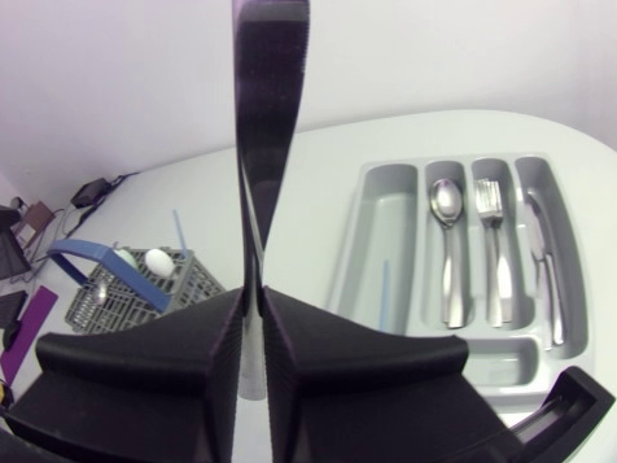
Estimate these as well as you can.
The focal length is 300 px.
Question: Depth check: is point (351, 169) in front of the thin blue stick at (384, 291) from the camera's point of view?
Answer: nope

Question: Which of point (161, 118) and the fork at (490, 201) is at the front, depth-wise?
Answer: Should be the fork at (490, 201).

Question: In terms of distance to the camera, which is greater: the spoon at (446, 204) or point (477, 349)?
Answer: Farther: the spoon at (446, 204)

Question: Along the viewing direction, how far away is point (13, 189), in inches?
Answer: Estimated at 62.9 inches.

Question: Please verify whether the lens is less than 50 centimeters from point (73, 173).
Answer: nope

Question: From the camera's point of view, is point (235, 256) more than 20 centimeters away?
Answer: yep

